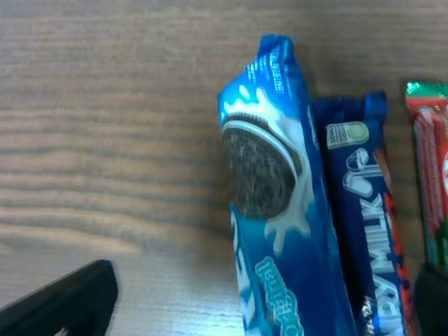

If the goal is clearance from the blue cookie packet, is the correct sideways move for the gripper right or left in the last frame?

left

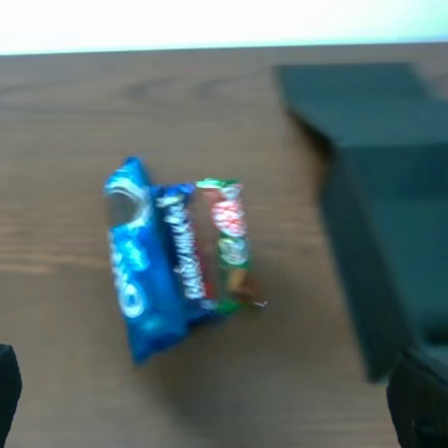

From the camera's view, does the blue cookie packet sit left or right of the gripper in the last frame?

left

